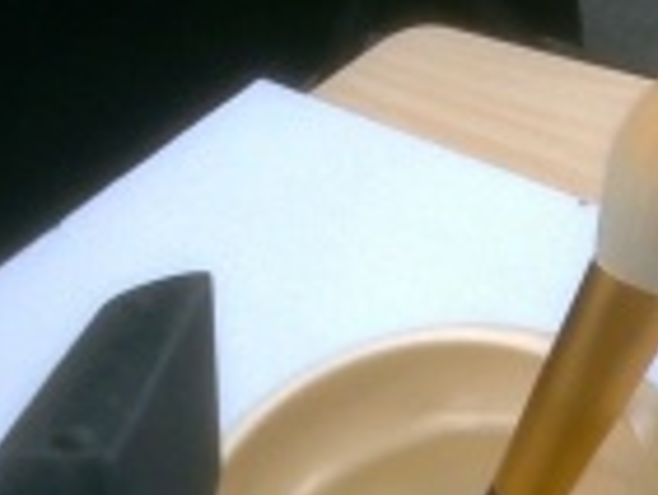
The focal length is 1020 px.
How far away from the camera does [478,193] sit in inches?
15.07

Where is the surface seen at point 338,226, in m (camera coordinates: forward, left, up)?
(0.389, -0.004, 0.008)

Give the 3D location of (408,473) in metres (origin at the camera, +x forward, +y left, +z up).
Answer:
(0.210, -0.017, -0.047)

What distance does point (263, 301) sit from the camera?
0.368 metres

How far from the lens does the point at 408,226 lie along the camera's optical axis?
0.379m

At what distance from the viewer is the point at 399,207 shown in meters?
0.390

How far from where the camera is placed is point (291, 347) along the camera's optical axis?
0.347 m

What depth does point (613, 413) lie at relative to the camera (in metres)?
0.159

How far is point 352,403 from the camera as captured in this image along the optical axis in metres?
0.200

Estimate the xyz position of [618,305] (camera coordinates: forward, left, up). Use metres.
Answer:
(0.151, -0.044, -0.009)

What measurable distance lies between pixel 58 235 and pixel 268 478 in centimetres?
27.0

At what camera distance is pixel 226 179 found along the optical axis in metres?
0.433

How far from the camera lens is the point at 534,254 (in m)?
0.351
